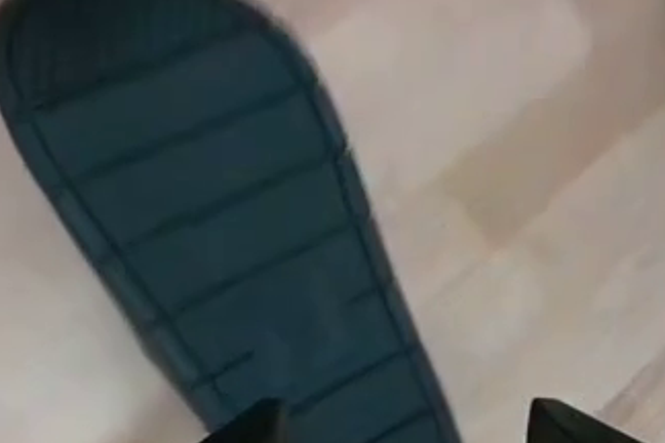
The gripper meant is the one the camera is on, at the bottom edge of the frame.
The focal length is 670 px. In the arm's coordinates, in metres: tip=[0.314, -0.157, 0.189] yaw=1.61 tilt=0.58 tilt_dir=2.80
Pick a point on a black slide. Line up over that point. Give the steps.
Black slide: at (173, 126)
Where the gripper would land: (250, 430)
Error right in the image ≈ -0.038 m
Error up in the image ≈ 0.104 m
Image right, in the arm's axes = (cos(yaw), sin(yaw)) = (cos(1.61), sin(1.61)) = (-0.039, 0.999)
Image up, in the arm's axes = (-sin(yaw), cos(yaw)) = (-0.999, -0.039)
Move = error right × image right + error up × image up = -0.038 × (-0.039, 0.999) + 0.104 × (-0.999, -0.039) = (-0.102, -0.042) m
Target = tip + move = (0.314, -0.157) + (-0.102, -0.042) = (0.212, -0.199) m
Length of the move = √((-0.102)² + (-0.042)²) = 0.110 m
Lined up before the move (within 0.02 m)? 0.110 ≥ 0.02, so no
